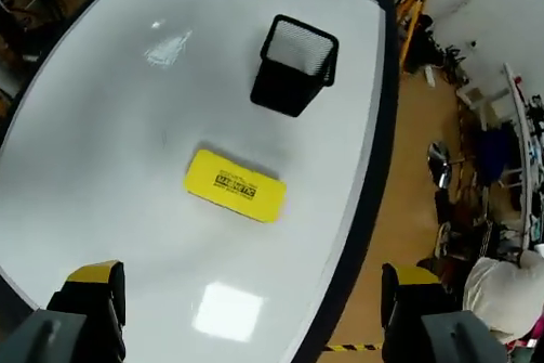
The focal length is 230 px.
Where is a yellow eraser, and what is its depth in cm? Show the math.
Position in the image: (235, 184)
Endpoints: (188, 166), (282, 207)
Size in the image = √((282 - 188)² + (207 - 166)²) = 103 px
True size ≈ 11.3 cm
Distance from the camera = focal length · true size / size in the image = 230 · 11.3 / 103 = 25.2 cm
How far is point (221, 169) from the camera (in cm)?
24.7
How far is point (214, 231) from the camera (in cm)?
26.1
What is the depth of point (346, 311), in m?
1.03
